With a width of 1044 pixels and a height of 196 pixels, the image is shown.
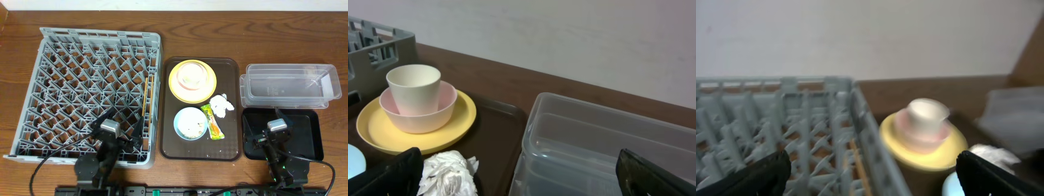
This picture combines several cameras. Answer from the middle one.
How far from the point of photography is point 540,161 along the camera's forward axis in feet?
0.606

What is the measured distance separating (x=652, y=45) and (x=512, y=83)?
37.5cm

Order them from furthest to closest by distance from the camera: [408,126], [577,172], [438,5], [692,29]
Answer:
[438,5], [692,29], [408,126], [577,172]

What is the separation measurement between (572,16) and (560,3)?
4.6 cm

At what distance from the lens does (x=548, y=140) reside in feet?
1.111

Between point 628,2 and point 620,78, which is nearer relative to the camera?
point 628,2

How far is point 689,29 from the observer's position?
47.6cm

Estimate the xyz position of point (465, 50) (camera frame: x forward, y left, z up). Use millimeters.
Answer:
(635, 185, 155)

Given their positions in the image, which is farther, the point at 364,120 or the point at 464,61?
the point at 464,61

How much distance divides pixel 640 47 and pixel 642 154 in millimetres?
326

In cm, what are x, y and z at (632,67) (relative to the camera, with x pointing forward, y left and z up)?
(54.4, -30.5, 8.4)

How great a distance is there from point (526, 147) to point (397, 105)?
0.698ft

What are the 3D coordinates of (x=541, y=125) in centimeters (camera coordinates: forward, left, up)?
(32.1, -3.1, -4.5)

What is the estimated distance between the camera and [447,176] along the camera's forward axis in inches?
9.14

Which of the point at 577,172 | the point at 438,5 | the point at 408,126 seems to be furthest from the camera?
the point at 438,5

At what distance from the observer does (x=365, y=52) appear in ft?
1.092

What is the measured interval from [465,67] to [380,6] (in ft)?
1.247

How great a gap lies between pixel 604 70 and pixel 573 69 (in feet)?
0.288

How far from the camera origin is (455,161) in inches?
9.76

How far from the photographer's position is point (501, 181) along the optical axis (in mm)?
264

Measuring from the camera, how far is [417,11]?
61.0 centimetres

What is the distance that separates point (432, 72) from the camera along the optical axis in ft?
1.036

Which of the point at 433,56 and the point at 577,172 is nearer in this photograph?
the point at 577,172
